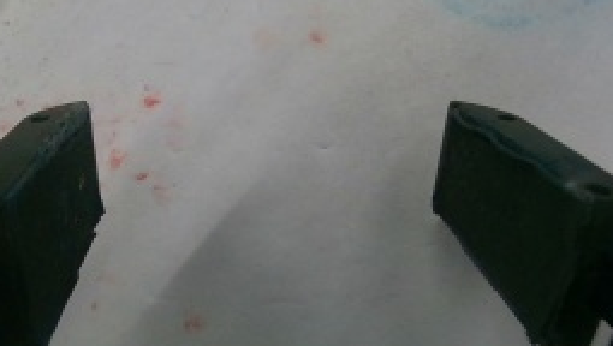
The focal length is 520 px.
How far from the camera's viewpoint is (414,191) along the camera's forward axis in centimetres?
11.5

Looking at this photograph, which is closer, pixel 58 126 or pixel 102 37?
pixel 58 126

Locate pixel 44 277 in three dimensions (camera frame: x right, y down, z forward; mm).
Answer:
(-41, 16, 78)

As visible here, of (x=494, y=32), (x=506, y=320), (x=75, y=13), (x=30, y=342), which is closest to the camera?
(x=30, y=342)

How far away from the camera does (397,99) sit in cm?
12.4

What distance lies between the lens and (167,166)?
12.6 cm

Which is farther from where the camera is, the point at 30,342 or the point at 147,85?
the point at 147,85

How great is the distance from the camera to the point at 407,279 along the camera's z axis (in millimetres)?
109

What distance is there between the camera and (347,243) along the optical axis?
11.3 cm

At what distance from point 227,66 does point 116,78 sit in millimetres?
32

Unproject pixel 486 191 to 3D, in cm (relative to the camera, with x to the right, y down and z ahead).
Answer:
(2.9, 0.3, 9.0)

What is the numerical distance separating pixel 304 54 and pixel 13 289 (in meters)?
0.088

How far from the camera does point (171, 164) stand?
12.6 centimetres

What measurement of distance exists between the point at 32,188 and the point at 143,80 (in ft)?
0.225

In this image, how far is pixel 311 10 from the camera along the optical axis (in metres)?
0.136

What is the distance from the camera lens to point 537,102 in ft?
0.390

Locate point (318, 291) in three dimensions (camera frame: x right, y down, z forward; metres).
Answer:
(0.002, 0.025, 0.110)

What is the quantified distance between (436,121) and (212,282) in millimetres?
61

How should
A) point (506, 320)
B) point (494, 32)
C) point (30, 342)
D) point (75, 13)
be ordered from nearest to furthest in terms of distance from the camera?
point (30, 342)
point (506, 320)
point (494, 32)
point (75, 13)

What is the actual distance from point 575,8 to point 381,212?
65mm

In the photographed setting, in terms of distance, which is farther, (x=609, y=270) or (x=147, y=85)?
(x=147, y=85)

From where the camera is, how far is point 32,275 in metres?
0.073

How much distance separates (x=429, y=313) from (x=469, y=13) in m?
0.071
